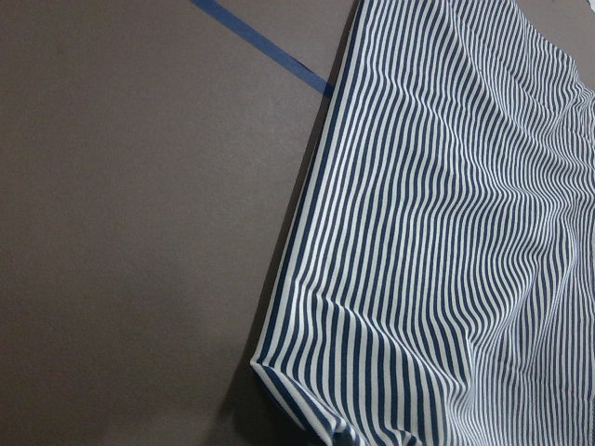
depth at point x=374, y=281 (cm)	23.7
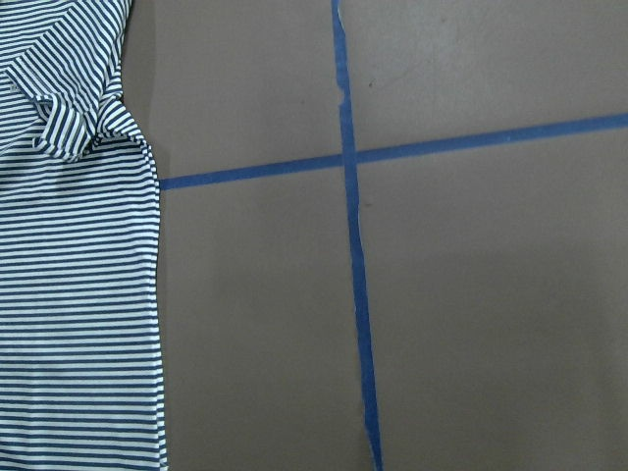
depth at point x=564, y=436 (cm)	28.0
